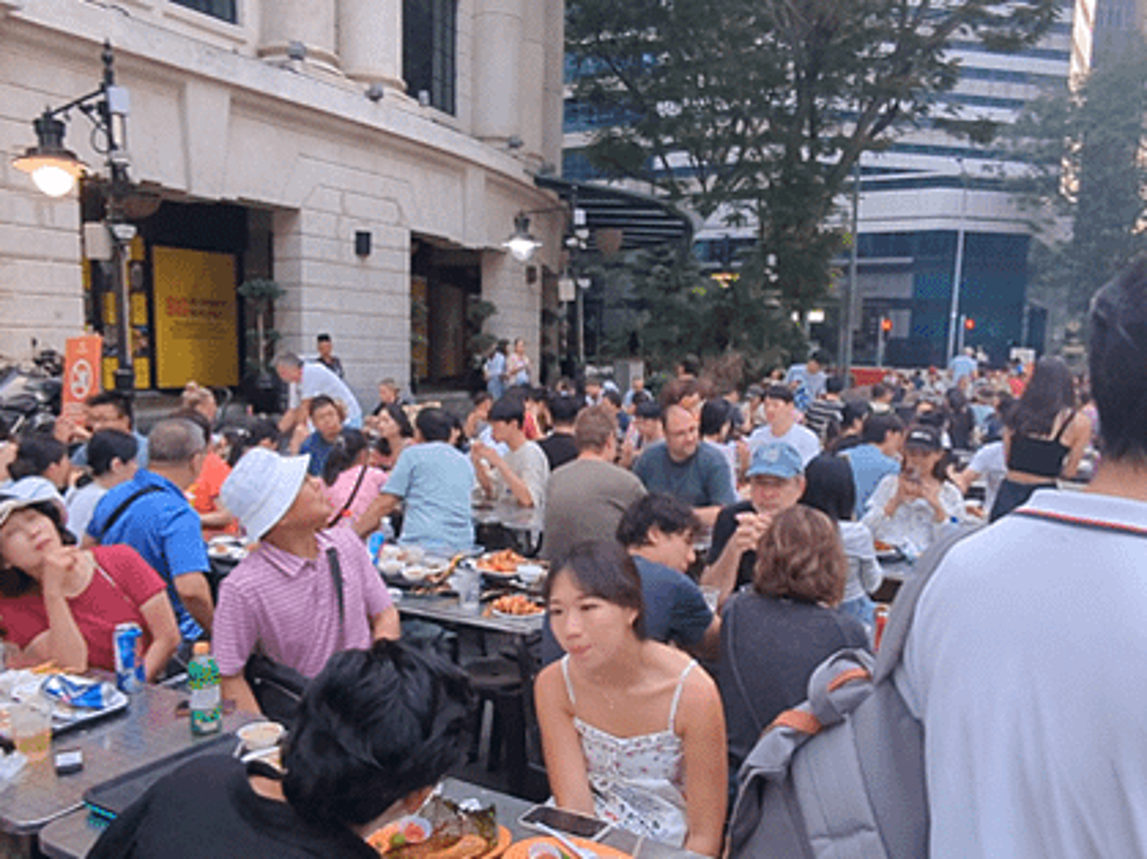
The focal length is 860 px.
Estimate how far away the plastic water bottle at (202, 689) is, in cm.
310.7
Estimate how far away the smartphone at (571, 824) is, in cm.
255.9
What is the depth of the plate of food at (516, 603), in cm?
477.0
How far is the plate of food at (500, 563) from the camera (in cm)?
549.4
